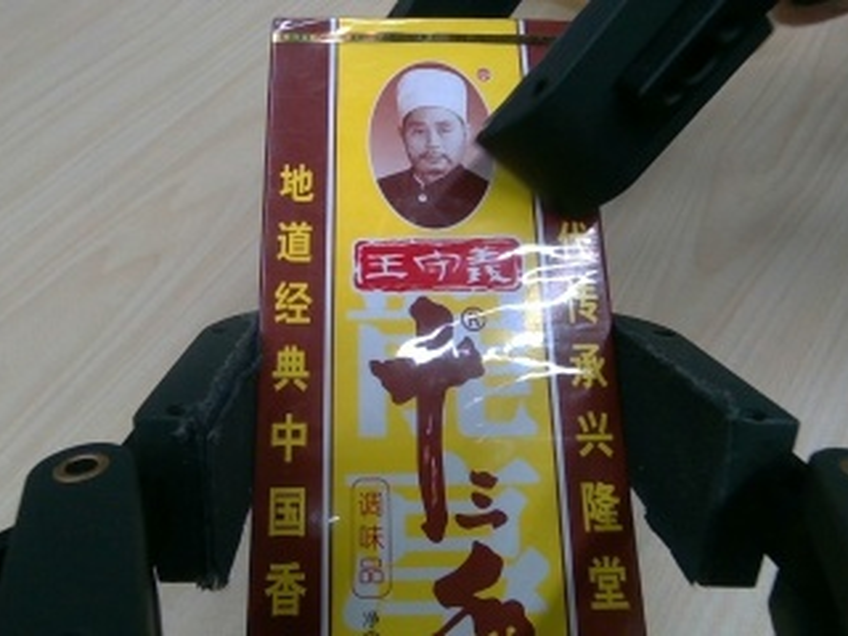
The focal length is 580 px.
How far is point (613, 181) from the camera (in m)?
0.09
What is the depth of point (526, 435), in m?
0.08
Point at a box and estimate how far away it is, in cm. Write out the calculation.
Pixel: (443, 526)
Opposite edges: (261, 327), (608, 327)
Span in the image = 608 - 261 = 347 px
Physical span: about 5.1 cm
Distance = focal length * physical span / span in the image = 580 * 5.1 / 347 = 8.5 cm
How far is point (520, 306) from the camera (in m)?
0.09
